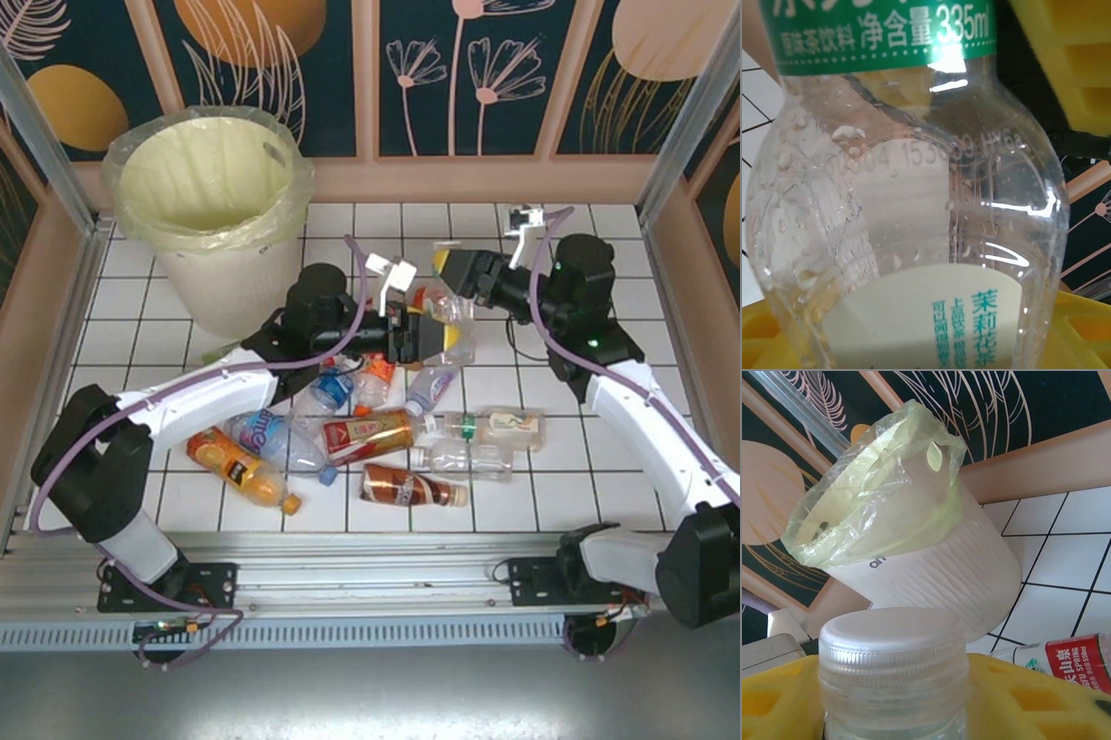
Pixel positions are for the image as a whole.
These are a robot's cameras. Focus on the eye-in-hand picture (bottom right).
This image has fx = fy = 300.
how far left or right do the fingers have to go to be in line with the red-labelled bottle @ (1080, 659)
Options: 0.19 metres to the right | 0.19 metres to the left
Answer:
0.19 metres to the right
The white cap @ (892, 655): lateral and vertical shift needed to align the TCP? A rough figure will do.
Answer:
0.00 metres to the left and 0.02 metres up
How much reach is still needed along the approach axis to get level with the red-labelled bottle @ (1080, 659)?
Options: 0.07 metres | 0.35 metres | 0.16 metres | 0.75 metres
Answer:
0.16 metres
